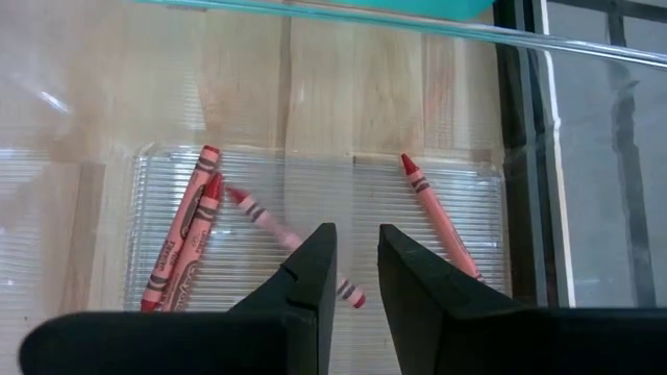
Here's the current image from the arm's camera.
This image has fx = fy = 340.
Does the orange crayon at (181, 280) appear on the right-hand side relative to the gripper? nope
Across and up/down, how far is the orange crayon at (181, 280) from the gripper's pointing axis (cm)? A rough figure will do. 8 cm to the left, 5 cm down
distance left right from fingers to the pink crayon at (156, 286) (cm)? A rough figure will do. 9 cm to the left
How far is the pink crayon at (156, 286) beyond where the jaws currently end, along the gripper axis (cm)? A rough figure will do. about 4 cm
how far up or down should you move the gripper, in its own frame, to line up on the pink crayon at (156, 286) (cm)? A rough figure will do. 5 cm down
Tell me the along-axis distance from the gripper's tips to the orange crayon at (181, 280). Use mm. about 44 mm
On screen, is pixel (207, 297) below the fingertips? yep
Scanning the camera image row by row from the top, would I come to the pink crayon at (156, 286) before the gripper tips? nope
